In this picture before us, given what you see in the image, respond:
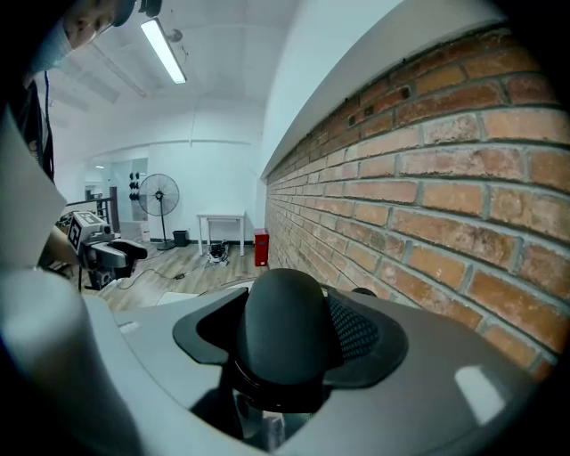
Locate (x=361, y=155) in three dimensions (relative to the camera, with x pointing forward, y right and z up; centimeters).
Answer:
(32.2, 21.1, 19.6)

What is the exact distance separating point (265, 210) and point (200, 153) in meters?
1.75

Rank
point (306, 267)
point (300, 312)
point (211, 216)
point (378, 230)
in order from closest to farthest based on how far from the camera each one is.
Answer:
1. point (300, 312)
2. point (378, 230)
3. point (306, 267)
4. point (211, 216)

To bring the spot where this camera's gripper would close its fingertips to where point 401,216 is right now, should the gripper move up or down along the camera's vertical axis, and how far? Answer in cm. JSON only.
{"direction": "up", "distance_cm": 7.0}

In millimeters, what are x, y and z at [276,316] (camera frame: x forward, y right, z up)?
(70, -5, -54)

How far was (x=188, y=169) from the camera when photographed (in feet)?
7.22

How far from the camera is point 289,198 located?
99.0 cm

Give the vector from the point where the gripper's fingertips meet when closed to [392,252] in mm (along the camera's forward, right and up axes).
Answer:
(132, 234, -5)

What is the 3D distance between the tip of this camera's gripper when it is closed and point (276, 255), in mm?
1337

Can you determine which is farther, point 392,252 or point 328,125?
point 328,125

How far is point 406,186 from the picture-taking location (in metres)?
0.21

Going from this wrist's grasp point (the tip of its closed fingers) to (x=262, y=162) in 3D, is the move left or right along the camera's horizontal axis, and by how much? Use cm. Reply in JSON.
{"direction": "left", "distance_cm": 32.8}

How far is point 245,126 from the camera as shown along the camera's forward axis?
2.27 meters

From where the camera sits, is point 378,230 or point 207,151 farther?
point 207,151

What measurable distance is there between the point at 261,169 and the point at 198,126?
1.80m

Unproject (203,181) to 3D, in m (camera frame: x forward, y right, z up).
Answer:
(2.328, -1.621, 0.871)

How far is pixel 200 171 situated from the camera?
2.27m

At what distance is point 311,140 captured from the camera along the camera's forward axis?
627mm

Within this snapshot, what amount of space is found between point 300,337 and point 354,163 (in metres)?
0.43

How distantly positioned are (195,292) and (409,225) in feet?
6.04

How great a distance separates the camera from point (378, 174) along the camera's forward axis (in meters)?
0.27

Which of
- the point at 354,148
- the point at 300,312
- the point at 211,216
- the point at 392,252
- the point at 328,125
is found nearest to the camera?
the point at 300,312

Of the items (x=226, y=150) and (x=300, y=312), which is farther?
(x=226, y=150)

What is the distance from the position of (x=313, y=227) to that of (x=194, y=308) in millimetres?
587

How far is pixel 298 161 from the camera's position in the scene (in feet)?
2.66

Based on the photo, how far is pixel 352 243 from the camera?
36.4 cm

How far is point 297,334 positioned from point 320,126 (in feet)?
2.36
